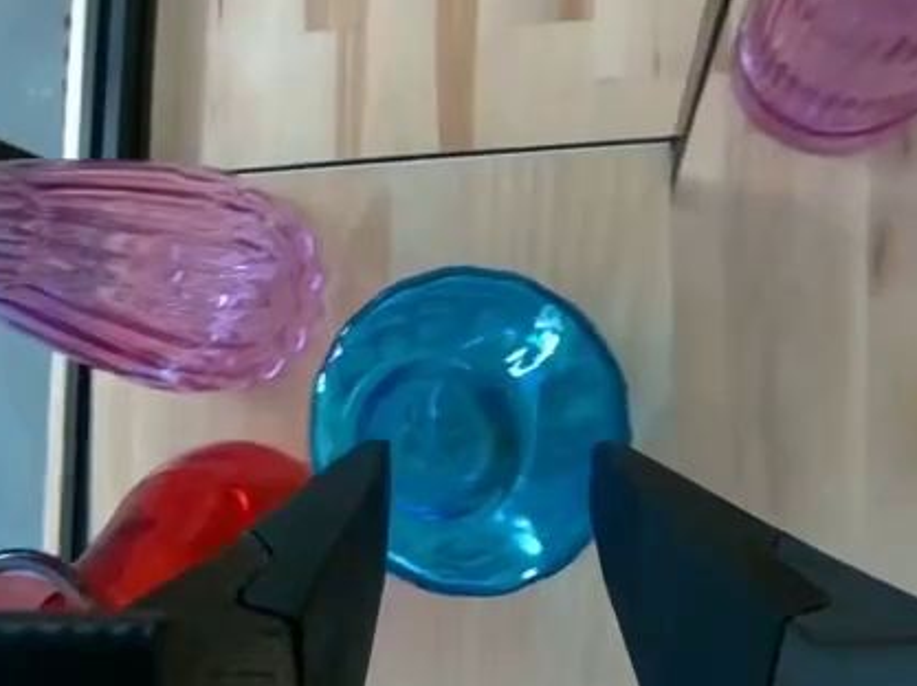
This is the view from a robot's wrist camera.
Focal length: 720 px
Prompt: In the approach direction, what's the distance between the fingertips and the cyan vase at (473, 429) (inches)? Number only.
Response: 0.8

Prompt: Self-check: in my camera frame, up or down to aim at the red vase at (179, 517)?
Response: down

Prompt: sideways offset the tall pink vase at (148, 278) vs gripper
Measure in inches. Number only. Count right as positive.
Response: -3.1

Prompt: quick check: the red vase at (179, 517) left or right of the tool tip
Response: left

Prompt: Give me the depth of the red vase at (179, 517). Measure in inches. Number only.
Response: 7.0

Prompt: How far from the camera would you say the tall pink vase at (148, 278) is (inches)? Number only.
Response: 6.6

